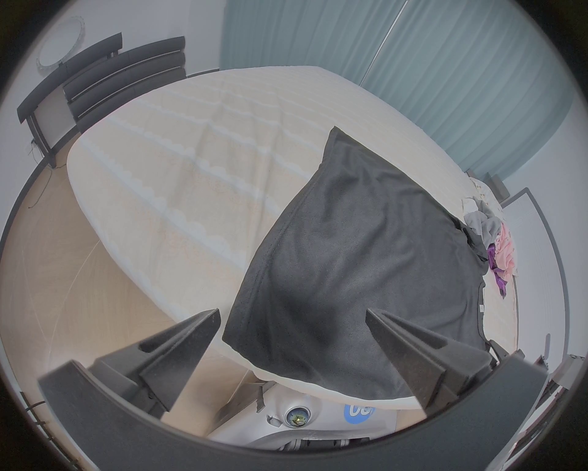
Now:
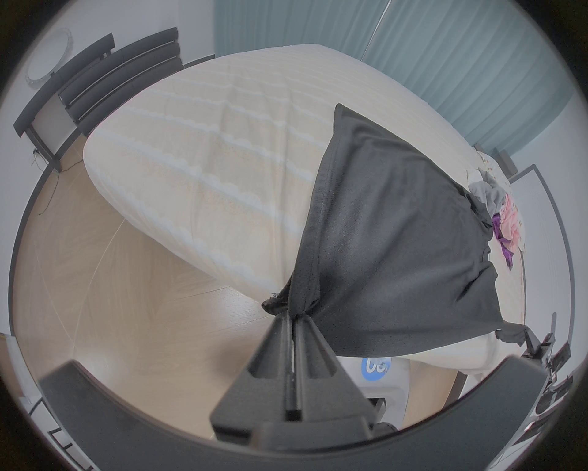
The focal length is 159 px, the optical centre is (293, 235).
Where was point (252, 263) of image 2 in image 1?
hidden
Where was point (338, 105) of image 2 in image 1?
[333, 129]
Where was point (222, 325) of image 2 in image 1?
hidden
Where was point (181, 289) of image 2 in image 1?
[158, 312]
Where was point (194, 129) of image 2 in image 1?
[168, 152]
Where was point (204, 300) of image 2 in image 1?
hidden
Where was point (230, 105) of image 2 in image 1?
[213, 125]
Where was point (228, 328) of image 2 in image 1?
[205, 359]
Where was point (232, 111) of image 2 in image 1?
[214, 132]
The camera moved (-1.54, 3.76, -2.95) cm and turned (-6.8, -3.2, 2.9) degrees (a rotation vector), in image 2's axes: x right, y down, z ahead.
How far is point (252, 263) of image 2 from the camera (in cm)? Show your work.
Match in image 1: hidden, so can't triangulate
Estimated depth: about 16.5 cm
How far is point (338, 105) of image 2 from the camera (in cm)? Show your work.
Match in image 1: (333, 129)
Lens distortion: too large to triangulate
Estimated depth: about 28.4 cm
